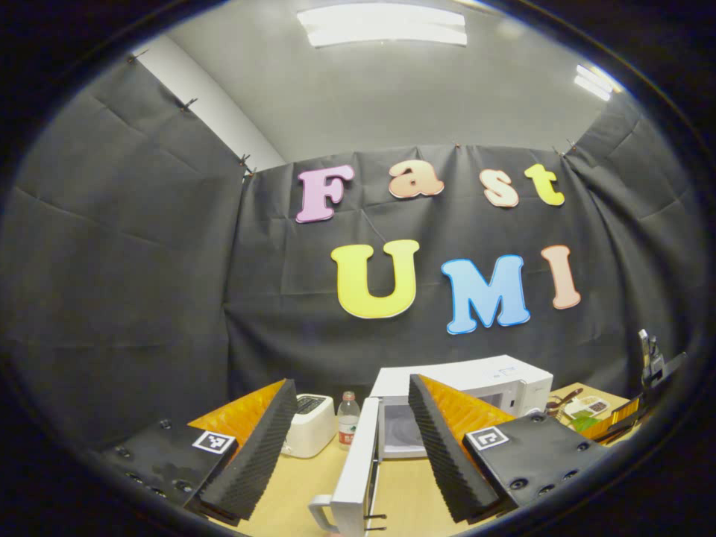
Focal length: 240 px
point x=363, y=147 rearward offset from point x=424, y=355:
65 inches
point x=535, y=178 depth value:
38 inches
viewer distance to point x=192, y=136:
30 inches
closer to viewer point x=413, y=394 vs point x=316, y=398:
point x=413, y=394
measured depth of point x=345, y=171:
45 inches
